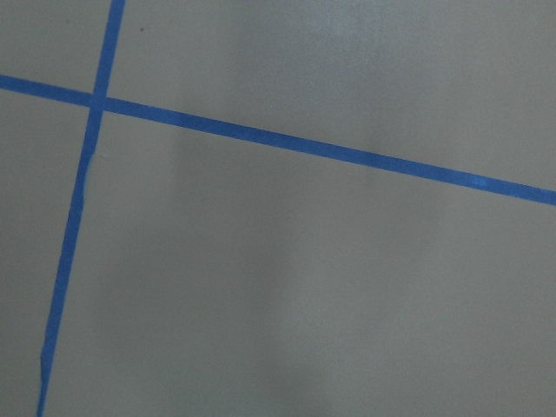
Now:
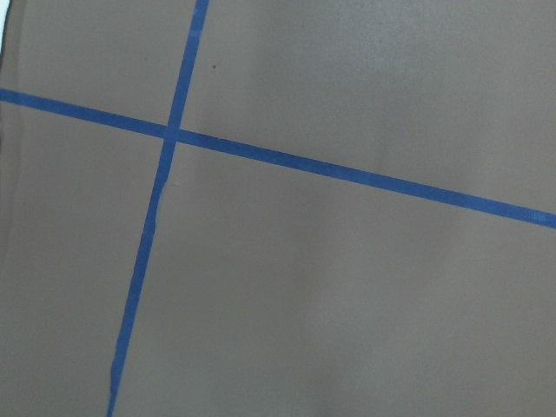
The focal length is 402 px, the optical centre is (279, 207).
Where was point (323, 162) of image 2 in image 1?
[261, 131]
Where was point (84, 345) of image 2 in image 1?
[10, 332]
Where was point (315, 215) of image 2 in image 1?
[254, 187]
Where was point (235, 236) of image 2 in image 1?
[170, 211]
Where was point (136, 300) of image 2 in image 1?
[65, 282]
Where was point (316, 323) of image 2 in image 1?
[258, 299]
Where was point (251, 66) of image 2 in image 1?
[182, 29]
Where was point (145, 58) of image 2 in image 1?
[66, 20]
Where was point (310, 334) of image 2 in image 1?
[252, 311]
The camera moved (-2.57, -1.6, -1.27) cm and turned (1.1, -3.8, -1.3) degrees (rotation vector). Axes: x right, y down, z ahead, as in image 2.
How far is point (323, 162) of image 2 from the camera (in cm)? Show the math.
Match in image 1: (261, 131)
Lens distortion: small
Without the rotation = (261, 131) rotated by (-1.1, 3.8, 1.3) degrees = (289, 139)
Parallax in x = 289 - 323 = -34 px
Pixels from centre = 289 - 279 = 10 px
Depth = (focal length * move right - pixels from centre * move ahead) / parallax = (402 * (-2.57) - 10 * (-1.27)) / (-34) = (-1033.14 - (-12.7)) / (-34) = -1020.44 / (-34) = 30.0 cm
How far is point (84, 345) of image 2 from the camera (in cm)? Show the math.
Match in image 1: (10, 332)
Lens distortion: small
Without the rotation = (10, 332) rotated by (-1.1, 3.8, 1.3) degrees = (43, 330)
Parallax in x = 43 - 84 = -41 px
Pixels from centre = 43 - 279 = -236 px
Depth = (focal length * move right - pixels from centre * move ahead) / parallax = (402 * (-2.57) - (-236) * (-1.27)) / (-41) = (-1033.14 - 299.72) / (-41) = -1332.86 / (-41) = 32.5 cm
